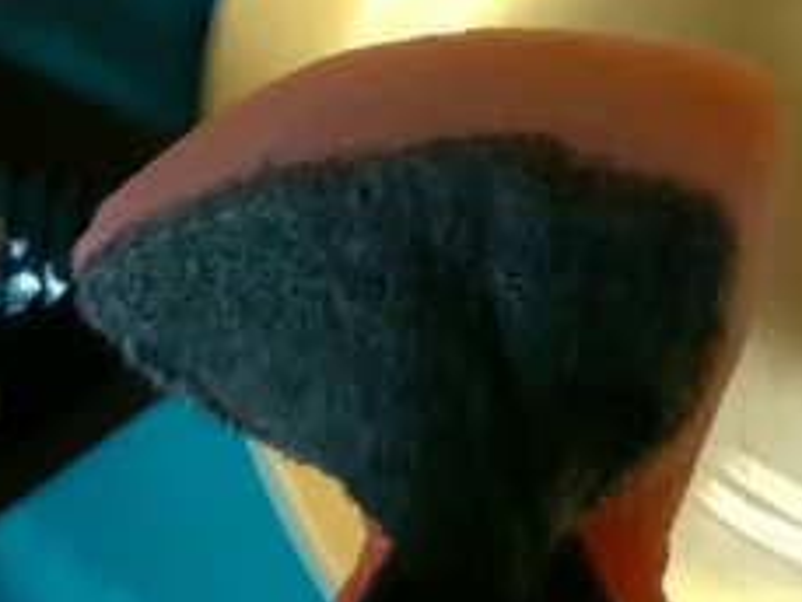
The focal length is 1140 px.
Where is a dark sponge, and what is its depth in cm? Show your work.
Position in the image: (436, 309)
Endpoints: (271, 168), (653, 453)
Size in the image = √((653 - 271)² + (453 - 168)²) = 477 px
Real size ≈ 3.4 cm
Depth = focal length · real size / size in the image = 1140 · 3.4 / 477 = 8.1 cm
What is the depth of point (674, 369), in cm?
8.2
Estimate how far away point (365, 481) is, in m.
0.080
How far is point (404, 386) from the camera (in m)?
0.079
